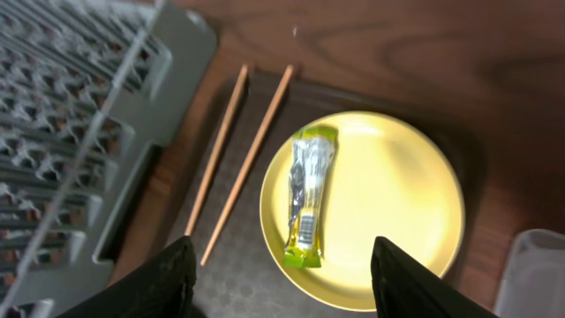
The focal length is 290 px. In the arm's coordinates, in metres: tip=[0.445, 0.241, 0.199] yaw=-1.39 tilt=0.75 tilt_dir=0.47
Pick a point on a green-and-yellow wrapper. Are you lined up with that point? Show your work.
Green-and-yellow wrapper: at (314, 138)
Spot straight below the gripper: (332, 249)
Offset right in the picture ≈ -0.011 m
Offset up in the picture ≈ 0.107 m
Picture right, in the arm's axes = (cos(yaw), sin(yaw)) = (cos(-1.39), sin(-1.39)) = (0.180, -0.984)
Picture up, in the arm's axes = (-sin(yaw), cos(yaw)) = (0.984, 0.180)
Move = offset right · picture right + offset up · picture up = -0.011 · (0.180, -0.984) + 0.107 · (0.984, 0.180) = (0.103, 0.030) m
Target = tip + move = (0.445, 0.241) + (0.103, 0.030) = (0.548, 0.271) m
Length of the move = √(0.103² + 0.030²) = 0.107 m
Lined up (within 0.02 m)? 0.107 ≥ 0.02, so no
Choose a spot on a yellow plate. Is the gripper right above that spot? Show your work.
Yellow plate: at (393, 199)
Spot straight below the gripper: (332, 249)
Offset right in the picture ≈ 0.060 m
Offset up in the picture ≈ 0.047 m
Picture right, in the arm's axes = (cos(yaw), sin(yaw)) = (cos(-1.39), sin(-1.39)) = (0.180, -0.984)
Picture up, in the arm's axes = (-sin(yaw), cos(yaw)) = (0.984, 0.180)
Move = offset right · picture right + offset up · picture up = 0.060 · (0.180, -0.984) + 0.047 · (0.984, 0.180) = (0.057, -0.051) m
Target = tip + move = (0.445, 0.241) + (0.057, -0.051) = (0.502, 0.190) m
Length of the move = √(0.057² + (-0.051)²) = 0.076 m
Lined up (within 0.02 m)? 0.076 ≥ 0.02, so no
